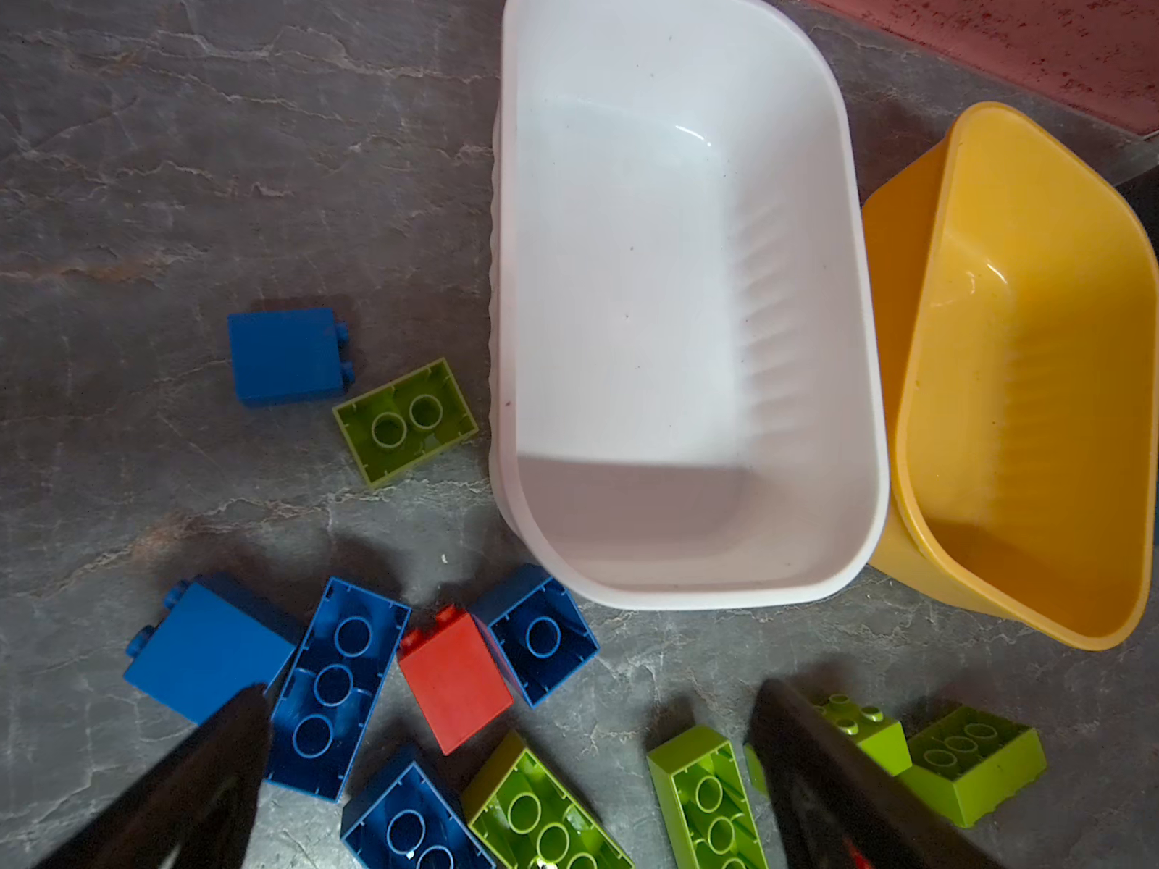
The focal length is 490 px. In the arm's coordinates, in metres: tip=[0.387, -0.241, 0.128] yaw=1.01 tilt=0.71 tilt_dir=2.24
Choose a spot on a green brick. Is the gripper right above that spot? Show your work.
Green brick: pixel (408, 421)
Going straight down, the gripper lands at: (432, 621)
Offset right in the image ≈ -0.012 m
Offset up in the image ≈ 0.074 m
Image right, in the arm's axes = (cos(yaw), sin(yaw)) = (cos(1.01), sin(1.01)) = (0.532, 0.847)
Image up, in the arm's axes = (-sin(yaw), cos(yaw)) = (-0.847, 0.532)
Move = offset right × image right + offset up × image up = -0.012 × (0.532, 0.847) + 0.074 × (-0.847, 0.532) = (-0.069, 0.029) m
Goal = tip + move = (0.387, -0.241) + (-0.069, 0.029) = (0.318, -0.212) m
Distance to move = √((-0.069)² + 0.029²) = 0.075 m
Lined up (within 0.02 m)? 0.075 ≥ 0.02, so no
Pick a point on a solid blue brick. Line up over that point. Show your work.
Solid blue brick: pixel (336, 677)
Going straight down, the gripper lands at: (432, 621)
Offset right in the image ≈ -0.035 m
Offset up in the image ≈ -0.015 m
Image right, in the arm's axes = (cos(yaw), sin(yaw)) = (cos(1.01), sin(1.01)) = (0.532, 0.847)
Image up, in the arm's axes = (-sin(yaw), cos(yaw)) = (-0.847, 0.532)
Move = offset right × image right + offset up × image up = -0.035 × (0.532, 0.847) + (-0.015) × (-0.847, 0.532) = (-0.006, -0.038) m
Goal = tip + move = (0.387, -0.241) + (-0.006, -0.038) = (0.381, -0.279) m
Distance to move = √((-0.006)² + (-0.038)²) = 0.038 m
Already lined up (within 0.02 m)? 0.038 ≥ 0.02, so no
